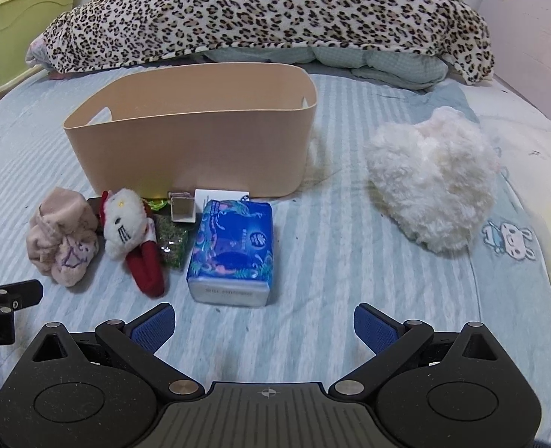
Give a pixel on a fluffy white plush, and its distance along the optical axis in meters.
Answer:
[435,180], 0.258 meters

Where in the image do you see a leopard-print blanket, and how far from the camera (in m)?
[270, 19], 0.570 m

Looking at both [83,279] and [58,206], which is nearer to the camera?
[58,206]

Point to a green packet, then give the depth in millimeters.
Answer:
(172, 246), 261 millimeters

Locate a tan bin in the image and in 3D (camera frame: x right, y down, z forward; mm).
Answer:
(195, 147), at (-79, -77, 263)

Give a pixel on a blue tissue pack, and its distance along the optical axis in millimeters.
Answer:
(232, 252), 236 millimeters

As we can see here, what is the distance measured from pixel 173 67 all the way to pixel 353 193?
13.13 inches

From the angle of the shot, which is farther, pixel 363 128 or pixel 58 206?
pixel 363 128

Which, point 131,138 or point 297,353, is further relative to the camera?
point 131,138

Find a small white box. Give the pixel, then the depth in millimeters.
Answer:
[184,208], 264 millimeters

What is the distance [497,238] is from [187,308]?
40.5 centimetres

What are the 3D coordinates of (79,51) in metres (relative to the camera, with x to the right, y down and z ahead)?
(-0.645, -0.595, 0.633)

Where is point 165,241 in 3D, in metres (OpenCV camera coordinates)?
(-0.108, 0.016, 0.261)

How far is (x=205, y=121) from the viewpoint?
243 mm

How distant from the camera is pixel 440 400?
46mm

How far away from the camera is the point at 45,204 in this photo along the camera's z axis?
207 mm

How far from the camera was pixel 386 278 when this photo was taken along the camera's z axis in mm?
267

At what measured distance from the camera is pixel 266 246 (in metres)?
0.243

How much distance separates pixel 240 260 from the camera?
0.756ft

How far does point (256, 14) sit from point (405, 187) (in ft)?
1.960

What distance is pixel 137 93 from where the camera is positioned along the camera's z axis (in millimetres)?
387

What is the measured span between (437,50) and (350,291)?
2.397 ft

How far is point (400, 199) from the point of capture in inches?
11.22
